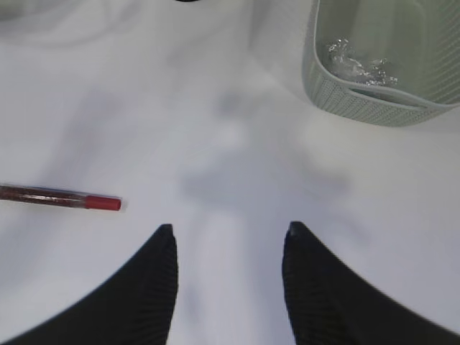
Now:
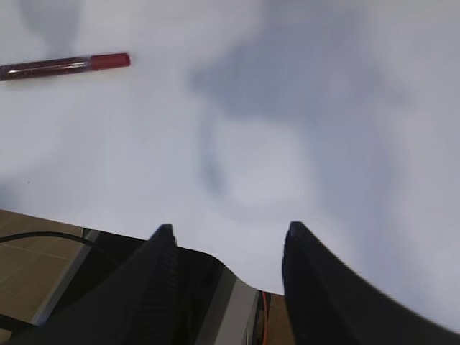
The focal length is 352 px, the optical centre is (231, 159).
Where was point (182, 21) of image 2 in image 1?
[176, 182]
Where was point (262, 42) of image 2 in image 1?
[241, 214]
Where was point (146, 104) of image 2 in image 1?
[123, 248]
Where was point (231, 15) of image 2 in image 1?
[219, 187]
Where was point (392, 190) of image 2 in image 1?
out of view
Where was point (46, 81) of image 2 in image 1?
[35, 208]
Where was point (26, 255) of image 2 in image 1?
out of view
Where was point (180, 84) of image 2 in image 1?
hidden
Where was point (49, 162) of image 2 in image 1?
[7, 288]
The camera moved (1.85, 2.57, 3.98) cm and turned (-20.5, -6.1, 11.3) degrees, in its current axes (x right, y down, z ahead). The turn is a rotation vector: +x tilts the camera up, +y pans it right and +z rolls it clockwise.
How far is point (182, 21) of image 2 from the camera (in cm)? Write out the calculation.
Match in image 1: (176, 182)
Lens distortion: small
Without the rotation = (176, 182) rotated by (20.5, 6.1, -11.3) degrees = (206, 61)
Parallax in y = 61 - 21 = 40 px
Pixels from centre = 61 - 159 = -98 px
Depth = (focal length * move down - pixels from centre * move ahead) / parallax = (352 * 2.57 - (-98) * 3.98) / 40 = (904.64 - (-390.04)) / 40 = 1294.68 / 40 = 32.4 cm
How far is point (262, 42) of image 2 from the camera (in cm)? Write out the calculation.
Match in image 1: (241, 214)
Lens distortion: small
Without the rotation = (241, 214) rotated by (20.5, 6.1, -11.3) degrees = (277, 80)
Parallax in y = 80 - 42 = 38 px
Pixels from centre = 80 - 159 = -79 px
Depth = (focal length * move down - pixels from centre * move ahead) / parallax = (352 * 2.57 - (-79) * 3.98) / 38 = (904.64 - (-314.42)) / 38 = 1219.06 / 38 = 32.1 cm
